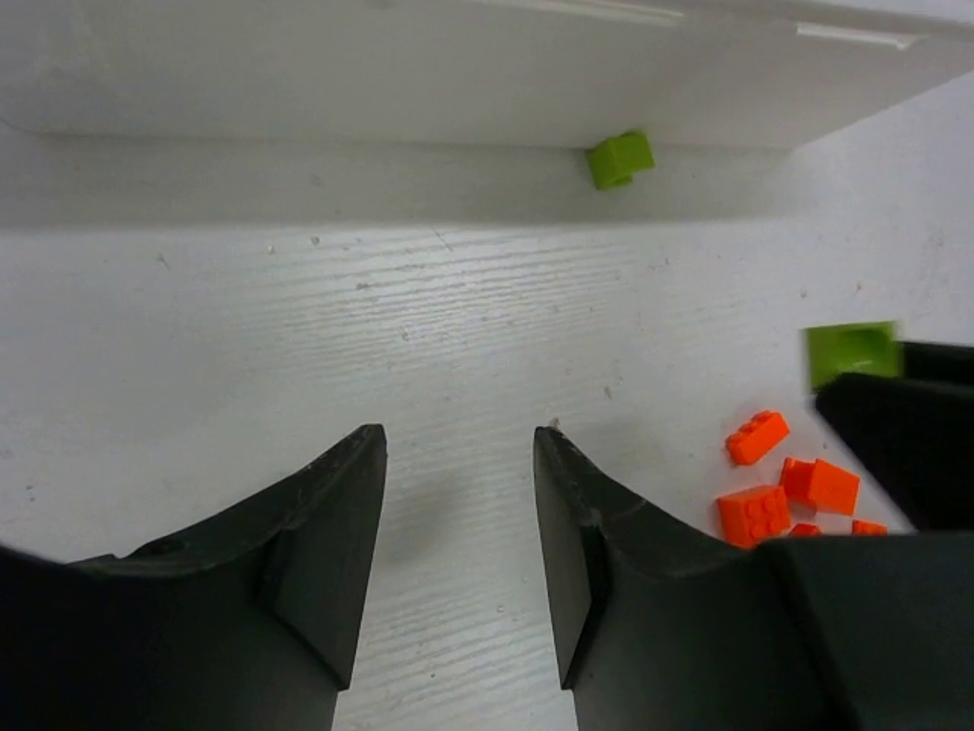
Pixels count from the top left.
Input: Where's the lime-green lego near column 620, row 156 relative to the claw, left or right?
Output: right
Input: How far must I push the gripper forward so the fingertips line up with the lime-green lego near column 620, row 156? Report lengths in cm.
Output: 10.8 centimeters
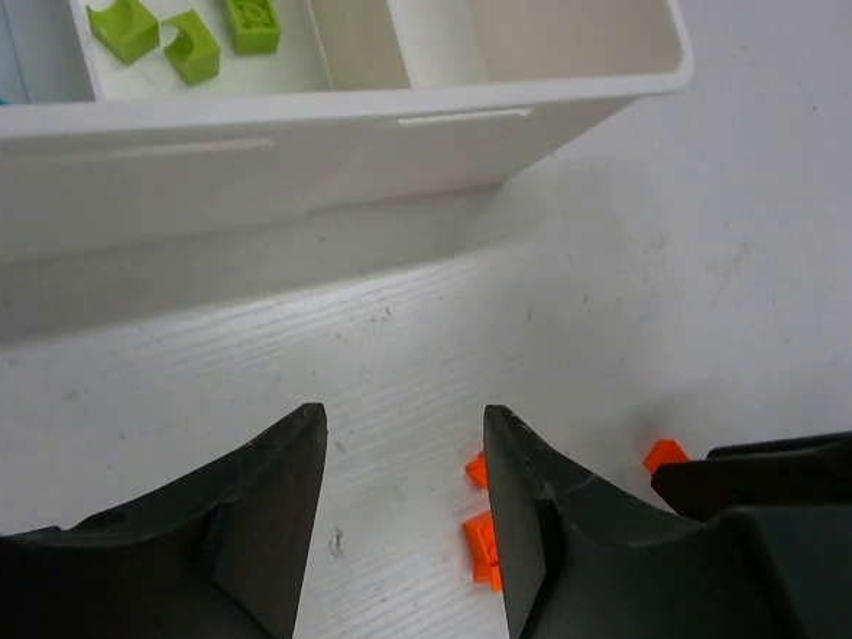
Input: Where's the stray green brick near column 255, row 42 relative to the claw, left or right?
Output: left
Input: How far must I push the gripper forward so the fingertips line up with the stray green brick near column 255, row 42? Report lengths in cm.
Output: 14.5 centimeters
